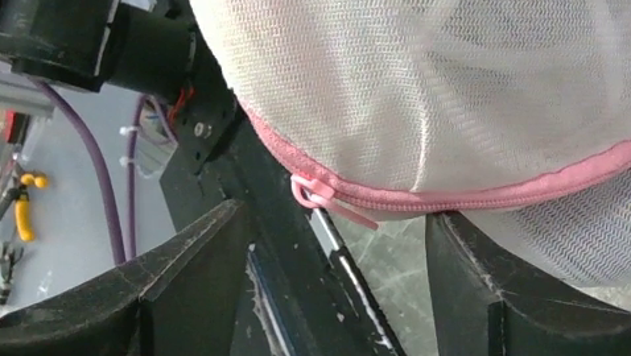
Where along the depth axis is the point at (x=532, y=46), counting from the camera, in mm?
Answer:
about 110 mm
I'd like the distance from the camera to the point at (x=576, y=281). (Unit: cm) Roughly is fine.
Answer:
about 15 cm
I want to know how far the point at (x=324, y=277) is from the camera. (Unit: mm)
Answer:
about 314 mm
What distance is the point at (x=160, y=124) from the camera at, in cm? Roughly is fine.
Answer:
about 49 cm
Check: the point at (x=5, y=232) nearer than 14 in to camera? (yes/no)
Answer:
no
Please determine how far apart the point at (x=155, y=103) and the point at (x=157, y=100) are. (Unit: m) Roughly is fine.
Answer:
about 0.01 m
